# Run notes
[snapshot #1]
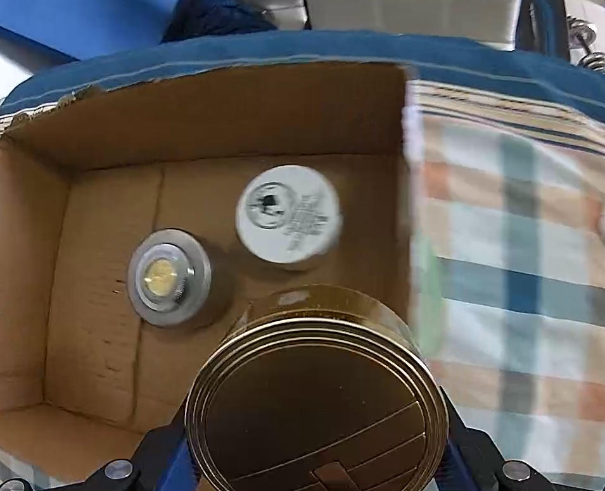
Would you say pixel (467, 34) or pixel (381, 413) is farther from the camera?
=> Pixel (467, 34).
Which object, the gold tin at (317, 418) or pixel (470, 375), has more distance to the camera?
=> Pixel (470, 375).
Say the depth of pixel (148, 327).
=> 30.5 cm.
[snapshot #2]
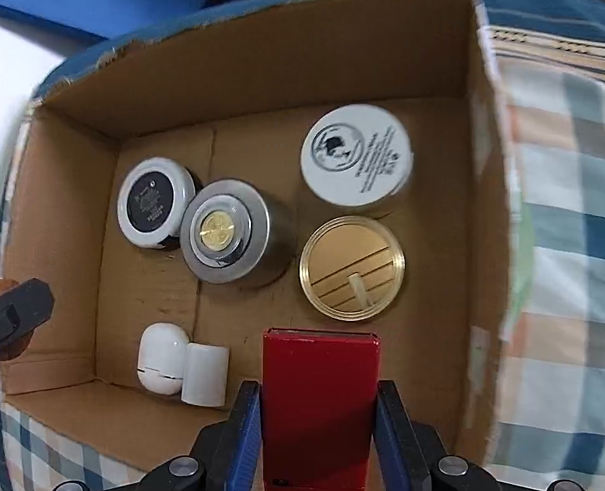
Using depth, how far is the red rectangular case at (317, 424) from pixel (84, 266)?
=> 30.8 cm.
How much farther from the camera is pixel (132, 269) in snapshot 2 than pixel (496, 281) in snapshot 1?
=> 8.6 cm.
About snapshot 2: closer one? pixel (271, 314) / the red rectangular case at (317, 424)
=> The red rectangular case at (317, 424).
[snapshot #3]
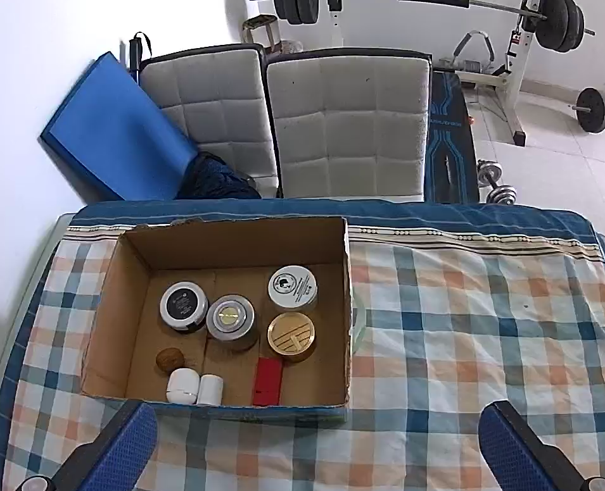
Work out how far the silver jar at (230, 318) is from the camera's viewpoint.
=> 50.4 cm.
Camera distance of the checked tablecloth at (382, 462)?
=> 40.7 cm.
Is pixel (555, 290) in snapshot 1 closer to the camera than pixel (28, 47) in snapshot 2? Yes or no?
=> Yes.
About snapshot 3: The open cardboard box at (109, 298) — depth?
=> 51.0 cm.
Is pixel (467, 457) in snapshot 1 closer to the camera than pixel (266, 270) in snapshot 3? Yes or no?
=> Yes.
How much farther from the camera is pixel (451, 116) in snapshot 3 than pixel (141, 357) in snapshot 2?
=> 132.2 cm.
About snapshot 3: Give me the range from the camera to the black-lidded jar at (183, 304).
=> 54.9 cm.
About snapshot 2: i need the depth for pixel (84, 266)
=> 33.2 cm.
